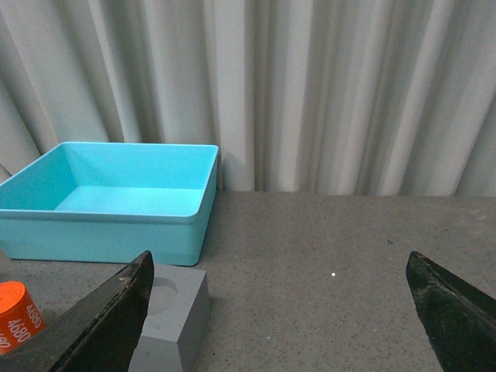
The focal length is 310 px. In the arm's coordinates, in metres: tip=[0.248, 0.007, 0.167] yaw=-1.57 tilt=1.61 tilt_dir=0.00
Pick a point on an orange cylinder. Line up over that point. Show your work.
Orange cylinder: at (21, 321)
Spot straight below the gripper: below the picture
Gap right in the picture ≈ -0.242 m
Gap up in the picture ≈ 0.134 m
Picture right, in the arm's axes = (cos(yaw), sin(yaw)) = (cos(-1.57), sin(-1.57)) = (0.001, -1.000)
Picture up, in the arm's axes = (-sin(yaw), cos(yaw)) = (1.000, 0.001)
Move = gap right * picture right + gap up * picture up = -0.242 * (0.001, -1.000) + 0.134 * (1.000, 0.001) = (0.134, 0.242) m
Goal = tip + move = (0.248, 0.007) + (0.134, 0.242) = (0.382, 0.249) m
Length of the move = sqrt(0.134^2 + 0.242^2) = 0.277 m
Already lined up (within 0.02 m)? 0.277 >= 0.02, so no
